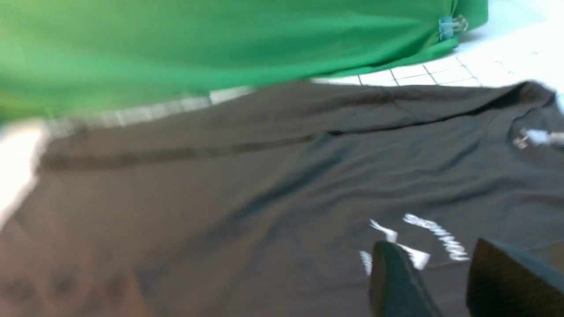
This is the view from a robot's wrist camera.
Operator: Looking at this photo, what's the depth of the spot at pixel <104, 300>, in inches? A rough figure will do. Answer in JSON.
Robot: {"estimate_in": 14}
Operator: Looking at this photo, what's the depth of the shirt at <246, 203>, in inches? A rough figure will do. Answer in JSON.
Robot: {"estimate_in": 16}
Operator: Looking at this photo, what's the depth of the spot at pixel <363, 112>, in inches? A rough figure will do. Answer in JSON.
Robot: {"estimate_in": 20}
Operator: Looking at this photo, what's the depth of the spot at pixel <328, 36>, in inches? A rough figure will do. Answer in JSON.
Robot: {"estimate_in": 25}
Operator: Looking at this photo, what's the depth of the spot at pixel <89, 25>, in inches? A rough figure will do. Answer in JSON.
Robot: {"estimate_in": 25}
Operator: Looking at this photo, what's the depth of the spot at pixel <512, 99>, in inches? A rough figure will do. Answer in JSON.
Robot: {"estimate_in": 18}
